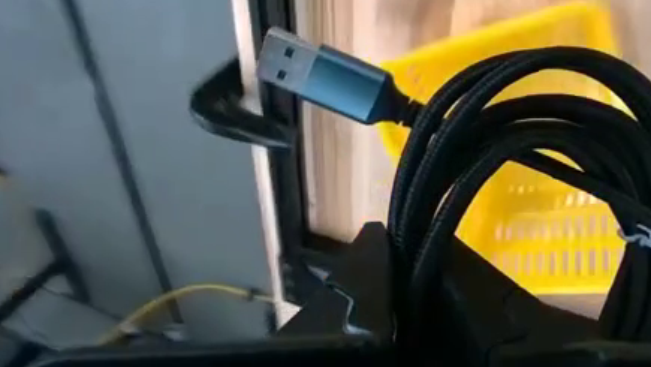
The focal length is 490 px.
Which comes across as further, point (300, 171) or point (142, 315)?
point (142, 315)

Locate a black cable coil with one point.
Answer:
(549, 177)

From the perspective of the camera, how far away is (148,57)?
1.645m

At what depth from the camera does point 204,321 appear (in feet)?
8.655

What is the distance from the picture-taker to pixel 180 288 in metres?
2.532

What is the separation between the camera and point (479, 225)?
0.297 meters

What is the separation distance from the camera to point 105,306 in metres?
3.089

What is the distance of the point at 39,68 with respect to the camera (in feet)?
6.367

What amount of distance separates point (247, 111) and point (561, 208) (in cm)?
21.6

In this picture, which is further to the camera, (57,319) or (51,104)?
(57,319)

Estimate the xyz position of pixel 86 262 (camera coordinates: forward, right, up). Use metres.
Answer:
(2.839, -1.317, -0.436)

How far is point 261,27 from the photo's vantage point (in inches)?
11.55

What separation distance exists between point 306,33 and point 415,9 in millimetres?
73

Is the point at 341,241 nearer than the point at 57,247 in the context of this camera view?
Yes

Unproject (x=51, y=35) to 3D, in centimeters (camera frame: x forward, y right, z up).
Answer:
(179.2, -96.3, 52.7)

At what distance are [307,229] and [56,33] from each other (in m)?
1.752

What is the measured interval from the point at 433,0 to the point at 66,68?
193.7 centimetres

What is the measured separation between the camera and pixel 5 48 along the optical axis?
6.442 ft
